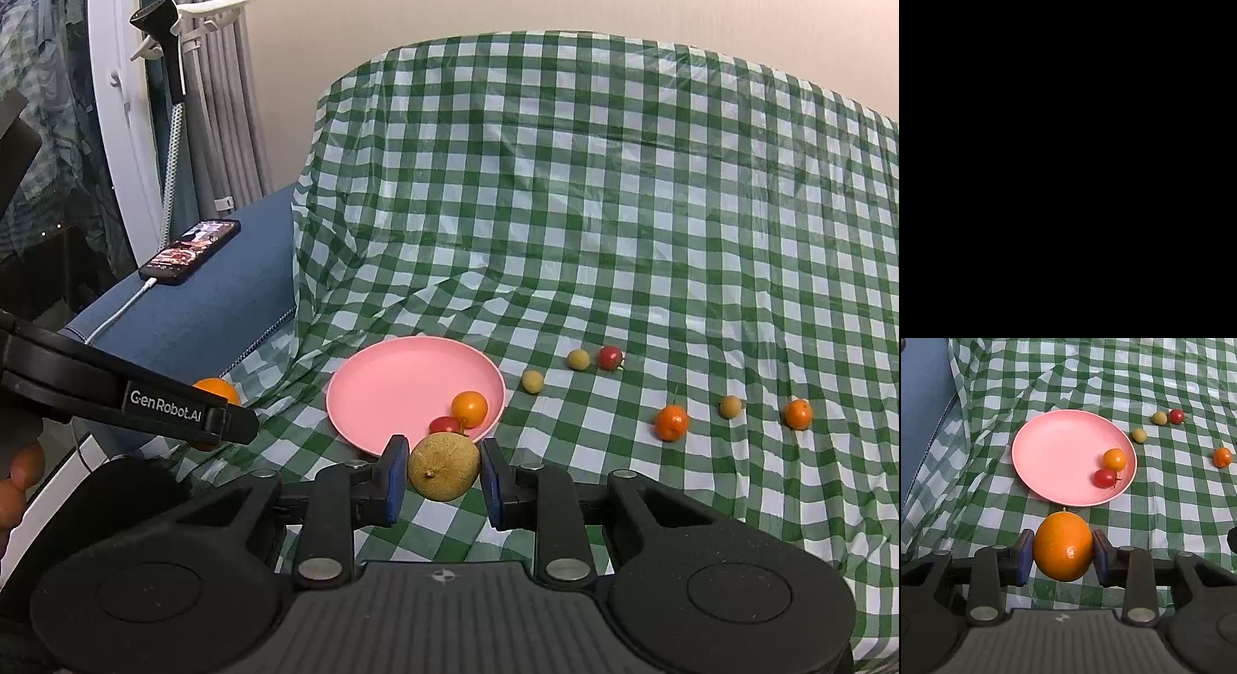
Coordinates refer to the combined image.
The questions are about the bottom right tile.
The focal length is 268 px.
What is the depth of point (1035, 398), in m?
0.519
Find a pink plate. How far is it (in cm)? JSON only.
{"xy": [1054, 447], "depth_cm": 44.5}
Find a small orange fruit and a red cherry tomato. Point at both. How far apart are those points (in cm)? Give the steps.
Small orange fruit: at (1114, 458), depth ~ 40.7 cm
Red cherry tomato: at (1105, 477), depth ~ 39.4 cm
Difference across the image ~ 3.3 cm
Depth difference = 40.7 - 39.4 = 1.3 cm
Distance = sqrt(difference across the image**2 + depth difference**2) = sqrt(3.3**2 + 1.3**2) = 3.5 cm
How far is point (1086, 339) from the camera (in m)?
0.599
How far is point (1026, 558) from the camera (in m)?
0.110
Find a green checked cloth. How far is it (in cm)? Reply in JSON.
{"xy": [1179, 339], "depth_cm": 57.9}
